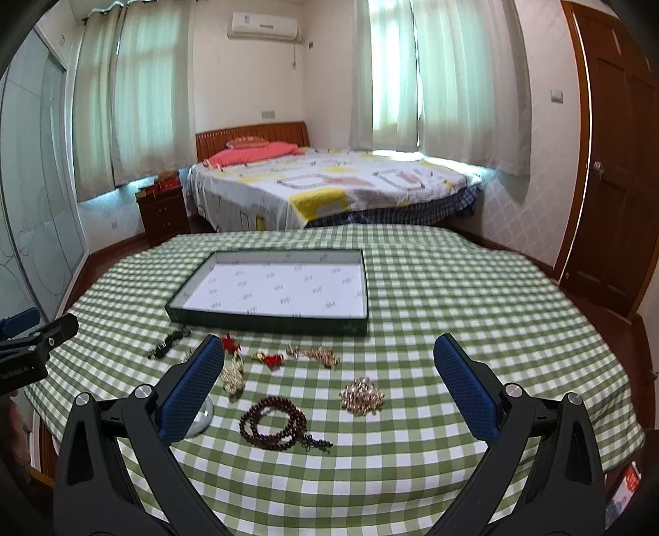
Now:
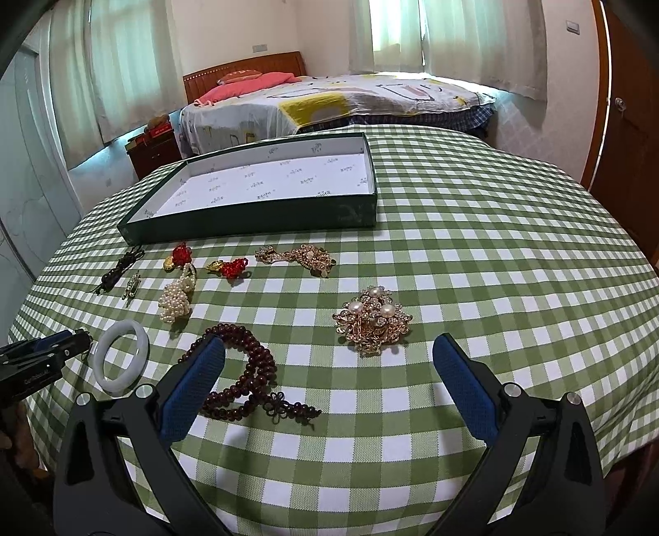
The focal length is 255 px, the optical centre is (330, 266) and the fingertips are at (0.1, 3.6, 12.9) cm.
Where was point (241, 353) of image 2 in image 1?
[285, 414]
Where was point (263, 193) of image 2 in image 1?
[285, 298]
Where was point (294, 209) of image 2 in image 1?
[313, 322]
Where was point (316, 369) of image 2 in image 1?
[330, 422]
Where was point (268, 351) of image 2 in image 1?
[301, 412]
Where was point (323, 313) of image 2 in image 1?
[333, 391]
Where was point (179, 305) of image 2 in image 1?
[239, 382]
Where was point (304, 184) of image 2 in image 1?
[315, 293]
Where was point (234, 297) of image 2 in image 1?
[274, 378]
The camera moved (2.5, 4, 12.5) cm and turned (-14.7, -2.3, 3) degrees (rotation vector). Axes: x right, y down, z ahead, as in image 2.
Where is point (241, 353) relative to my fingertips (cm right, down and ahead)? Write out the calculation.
Same point in image 1: (285, 414)
Lens distortion: significant, but it mostly cancels in the depth
Without the rotation = (285, 414) rotated by (14.7, 2.3, -3) degrees = (305, 337)
Parallax in x = 305 - 241 = 64 px
Pixels from centre = 305 - 330 = -25 px
Depth = (focal length * move right - pixels from centre * move ahead) / parallax = (255 * 2.5 - (-25) * 12.5) / 64 = (637.5 - (-312.5)) / 64 = 950 / 64 = 14.8 cm
Right of the camera: about -5.6 cm
Down from the camera: about 5.6 cm
Offset = (right, down, depth) - fingertips = (-5.6, 5.6, 14.8) - (0.1, 3.6, 12.9) = (-5.7, 2.0, 1.9) cm
Between the fingers? no
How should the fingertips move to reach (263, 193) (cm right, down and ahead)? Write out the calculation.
Same point in image 1: (285, 298)
Lens distortion: too large to triangulate
Depth by eye: about 31.0 cm
Right of the camera: about -8.5 cm
Down from the camera: about -9.3 cm
Offset = (right, down, depth) - fingertips = (-8.5, -9.3, 31.0) - (0.1, 3.6, 12.9) = (-8.6, -12.9, 18.1) cm
Between the fingers? no
